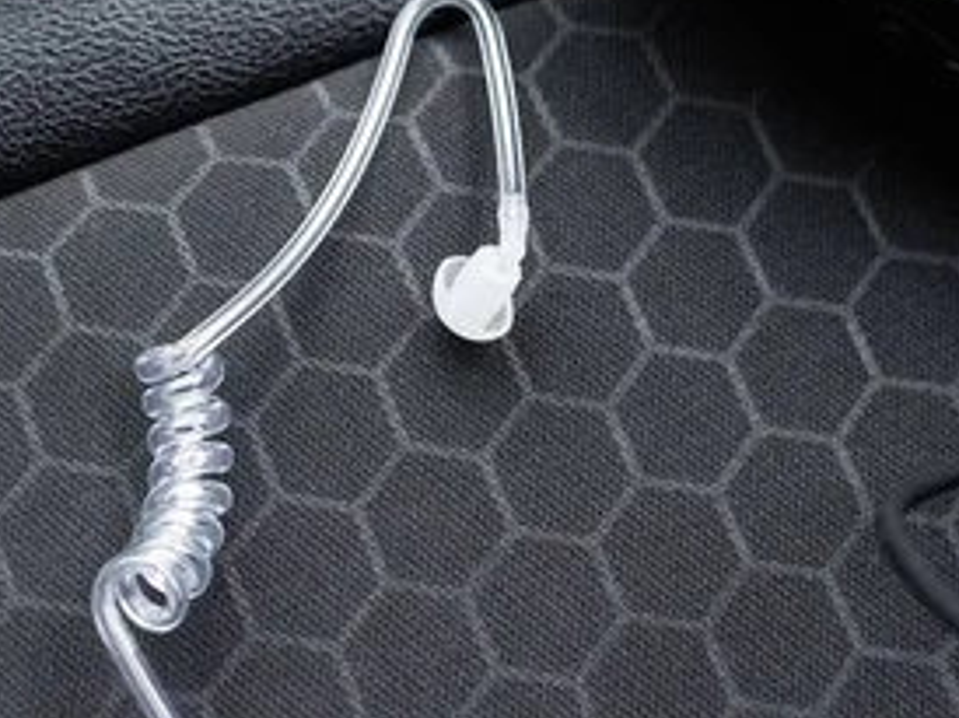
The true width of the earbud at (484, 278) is 1.1 cm.
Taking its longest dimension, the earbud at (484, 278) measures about 2.2 cm.
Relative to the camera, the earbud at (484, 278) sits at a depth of 43.7 cm.
